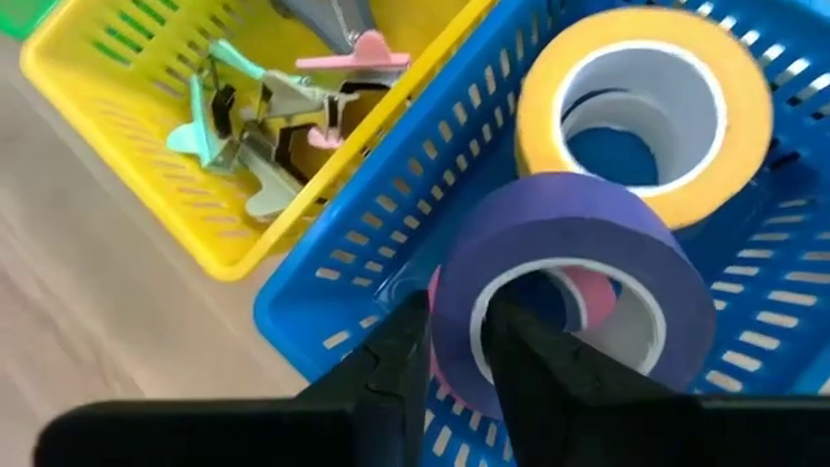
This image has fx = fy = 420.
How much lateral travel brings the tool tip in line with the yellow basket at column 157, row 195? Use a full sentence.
The side offset from the fingertips to the yellow basket at column 157, row 195 works out to 8.9 cm to the left.
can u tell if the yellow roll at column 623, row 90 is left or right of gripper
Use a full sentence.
To reach the yellow roll at column 623, row 90, the hand has to go right.
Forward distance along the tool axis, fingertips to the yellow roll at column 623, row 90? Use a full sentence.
The approach-axis offset between the TCP and the yellow roll at column 623, row 90 is 3.1 cm.
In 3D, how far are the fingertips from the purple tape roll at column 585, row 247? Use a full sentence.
The distance from the fingertips to the purple tape roll at column 585, row 247 is 3.7 cm.
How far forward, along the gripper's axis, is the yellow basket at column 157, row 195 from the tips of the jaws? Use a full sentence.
The forward offset of the yellow basket at column 157, row 195 from the gripper's fingertips along the gripper's axis is 2.2 cm.
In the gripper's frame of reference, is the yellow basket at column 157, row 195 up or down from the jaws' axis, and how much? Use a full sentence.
The TCP, moving up or down in the gripper's own frame to center on the yellow basket at column 157, row 195, needs to go 2.3 cm up.
